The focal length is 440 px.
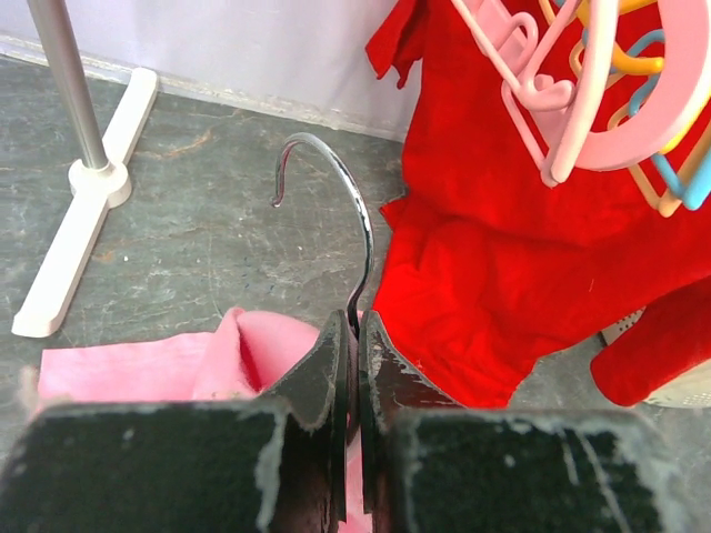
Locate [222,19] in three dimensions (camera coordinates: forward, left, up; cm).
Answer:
(52.1, 16.9, 29.9)

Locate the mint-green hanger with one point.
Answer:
(363, 228)

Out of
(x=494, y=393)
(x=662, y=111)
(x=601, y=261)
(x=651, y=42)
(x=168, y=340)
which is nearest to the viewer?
(x=662, y=111)

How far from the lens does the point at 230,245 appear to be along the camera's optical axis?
504mm

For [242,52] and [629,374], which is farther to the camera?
[242,52]

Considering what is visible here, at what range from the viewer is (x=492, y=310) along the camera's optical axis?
521 millimetres

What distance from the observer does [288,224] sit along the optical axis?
545 mm

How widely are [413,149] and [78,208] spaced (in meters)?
0.381

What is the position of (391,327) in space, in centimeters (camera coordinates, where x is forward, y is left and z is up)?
(50.4, -3.4, -7.1)

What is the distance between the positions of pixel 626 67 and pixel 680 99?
0.170ft

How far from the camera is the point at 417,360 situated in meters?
0.489

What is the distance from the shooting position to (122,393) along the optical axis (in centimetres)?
39.0

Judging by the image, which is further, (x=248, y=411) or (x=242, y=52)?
(x=242, y=52)

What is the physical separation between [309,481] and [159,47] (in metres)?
0.639

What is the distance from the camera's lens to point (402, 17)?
18.09 inches

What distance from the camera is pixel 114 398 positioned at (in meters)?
0.386

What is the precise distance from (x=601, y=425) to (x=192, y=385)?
433mm

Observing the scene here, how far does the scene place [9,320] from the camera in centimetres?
39.4
